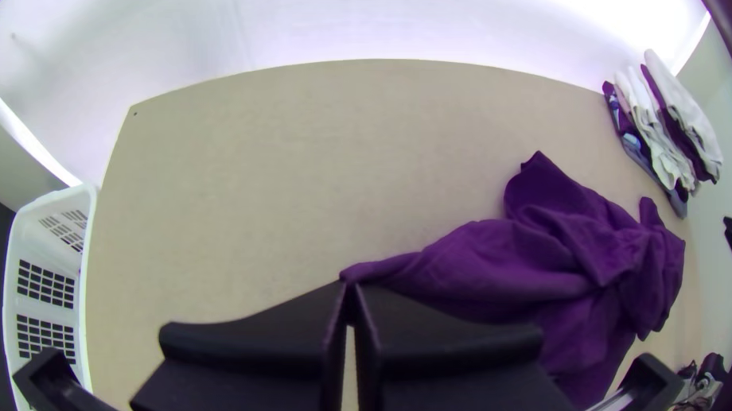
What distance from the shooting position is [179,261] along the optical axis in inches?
8.64

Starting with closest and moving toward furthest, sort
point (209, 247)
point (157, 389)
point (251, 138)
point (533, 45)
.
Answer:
point (157, 389) → point (209, 247) → point (251, 138) → point (533, 45)

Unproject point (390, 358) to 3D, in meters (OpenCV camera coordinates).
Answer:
(0.004, 0.024, 0.038)

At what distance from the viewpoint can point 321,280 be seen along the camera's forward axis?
0.227 metres

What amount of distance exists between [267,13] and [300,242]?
0.319 meters

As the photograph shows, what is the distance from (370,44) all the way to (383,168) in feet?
0.771

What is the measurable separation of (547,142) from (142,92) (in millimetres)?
649

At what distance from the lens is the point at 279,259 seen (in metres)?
0.230

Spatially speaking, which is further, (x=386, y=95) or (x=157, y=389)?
(x=386, y=95)

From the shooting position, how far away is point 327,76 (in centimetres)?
32.9

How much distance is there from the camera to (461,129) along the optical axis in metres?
0.307

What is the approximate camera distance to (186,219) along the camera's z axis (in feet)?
0.780

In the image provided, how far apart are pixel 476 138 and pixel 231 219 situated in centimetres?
28.4

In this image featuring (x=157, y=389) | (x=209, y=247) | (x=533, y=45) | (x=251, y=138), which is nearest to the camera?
(x=157, y=389)

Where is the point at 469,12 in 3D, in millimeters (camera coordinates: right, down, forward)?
(167, -303, 329)

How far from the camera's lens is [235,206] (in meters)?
0.248

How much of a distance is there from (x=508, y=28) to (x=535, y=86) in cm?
11.1

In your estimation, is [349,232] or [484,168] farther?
[484,168]

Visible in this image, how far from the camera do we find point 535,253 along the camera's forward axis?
0.211m

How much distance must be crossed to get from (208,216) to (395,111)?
0.237m

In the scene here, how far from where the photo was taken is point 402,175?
10.79 inches

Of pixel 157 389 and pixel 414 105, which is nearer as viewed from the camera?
pixel 157 389

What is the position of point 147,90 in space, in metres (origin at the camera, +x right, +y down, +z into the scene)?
(-0.373, -0.206, 0.332)
